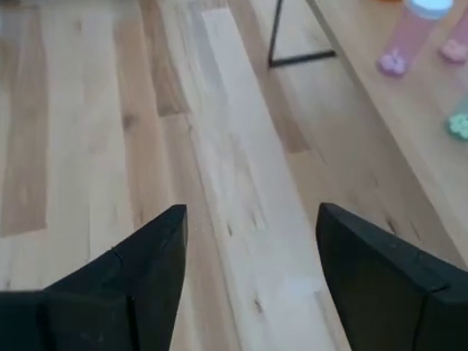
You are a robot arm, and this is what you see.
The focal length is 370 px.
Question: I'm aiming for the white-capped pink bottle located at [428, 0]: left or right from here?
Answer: Right.

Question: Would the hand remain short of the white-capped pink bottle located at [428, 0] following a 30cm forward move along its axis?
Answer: No.

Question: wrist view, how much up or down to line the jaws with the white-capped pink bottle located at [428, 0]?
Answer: 6.9cm up.

